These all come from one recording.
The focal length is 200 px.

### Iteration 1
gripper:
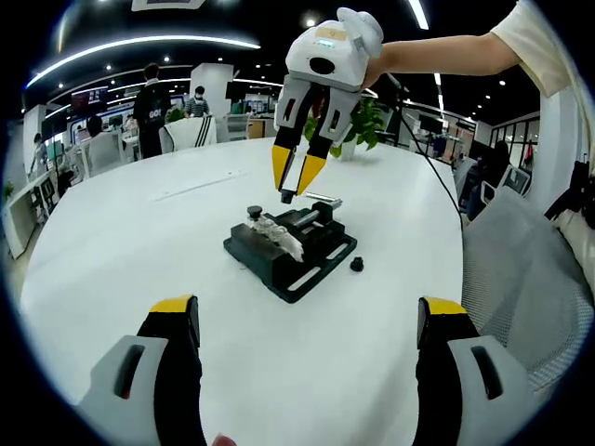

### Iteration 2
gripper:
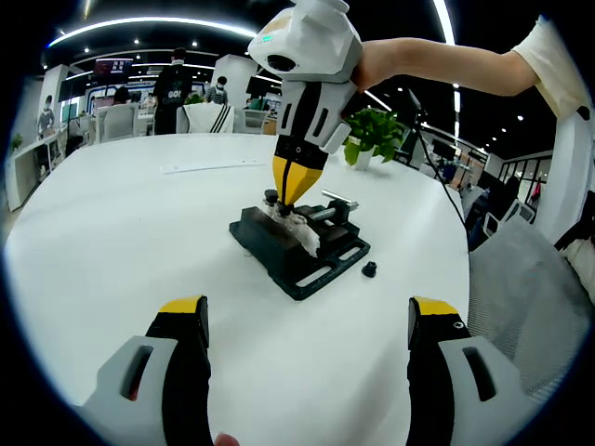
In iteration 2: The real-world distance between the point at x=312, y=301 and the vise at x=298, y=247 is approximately 2.2 in.

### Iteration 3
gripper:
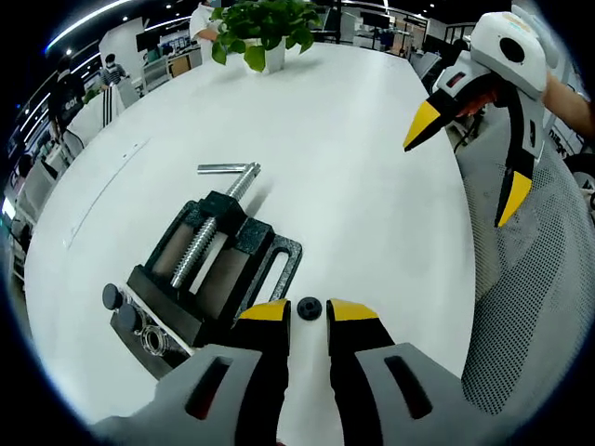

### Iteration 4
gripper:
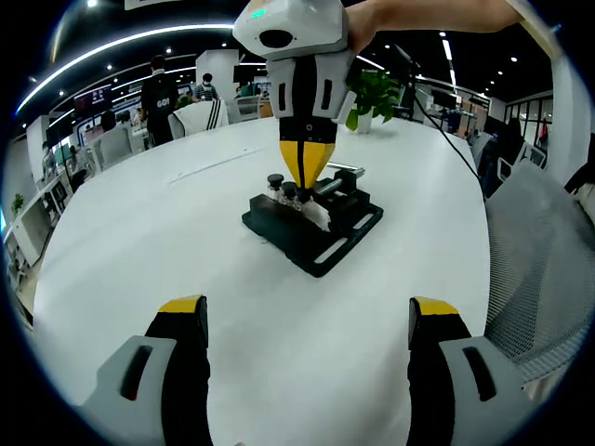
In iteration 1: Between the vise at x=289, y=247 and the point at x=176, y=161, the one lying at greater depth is the point at x=176, y=161.
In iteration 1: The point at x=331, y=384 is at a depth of 4.6 in.
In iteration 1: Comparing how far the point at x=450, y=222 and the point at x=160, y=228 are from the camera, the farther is the point at x=450, y=222.
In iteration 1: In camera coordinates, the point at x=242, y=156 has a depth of 29.9 in.
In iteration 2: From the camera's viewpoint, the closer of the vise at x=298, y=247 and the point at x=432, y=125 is the vise at x=298, y=247.
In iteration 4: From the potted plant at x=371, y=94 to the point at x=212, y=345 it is 33.4 in.
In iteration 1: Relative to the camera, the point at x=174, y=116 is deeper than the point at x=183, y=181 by 76.8 in.
